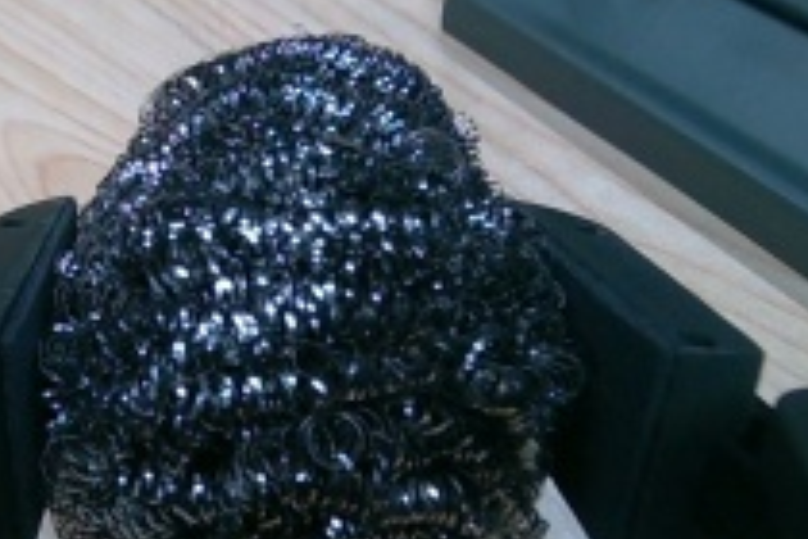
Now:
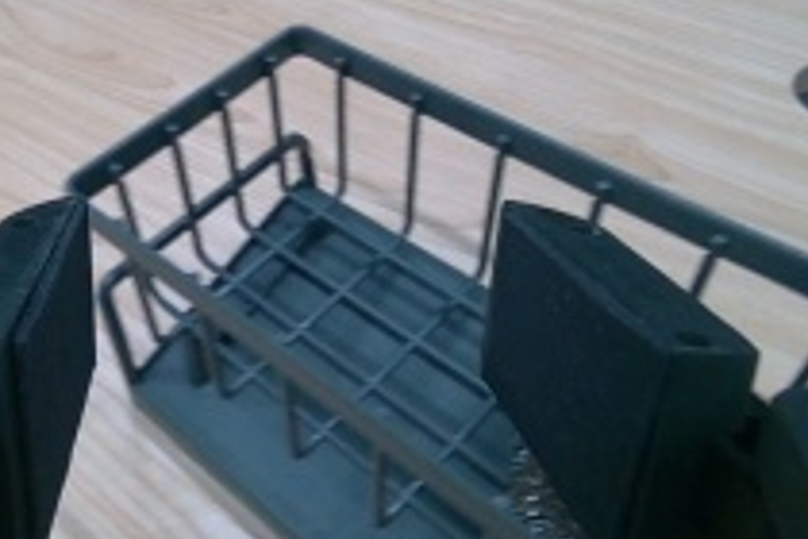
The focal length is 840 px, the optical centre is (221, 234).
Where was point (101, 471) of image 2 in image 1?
hidden
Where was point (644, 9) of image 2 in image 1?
out of view
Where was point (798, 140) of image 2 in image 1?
out of view
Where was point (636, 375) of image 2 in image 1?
on the gripper
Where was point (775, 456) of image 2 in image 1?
on the gripper
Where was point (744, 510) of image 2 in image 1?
on the gripper
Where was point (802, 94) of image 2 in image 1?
out of view
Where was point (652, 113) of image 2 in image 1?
out of view
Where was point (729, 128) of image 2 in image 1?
out of view
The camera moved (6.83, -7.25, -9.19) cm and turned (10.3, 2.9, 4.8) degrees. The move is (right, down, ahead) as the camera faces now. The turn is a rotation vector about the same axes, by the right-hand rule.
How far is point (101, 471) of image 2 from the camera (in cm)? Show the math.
In image 1: hidden, so can't triangulate
Depth by eye ~ 27.2 cm
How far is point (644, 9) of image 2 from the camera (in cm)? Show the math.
In image 1: out of view, so can't triangulate
Depth by eye ~ 40.1 cm
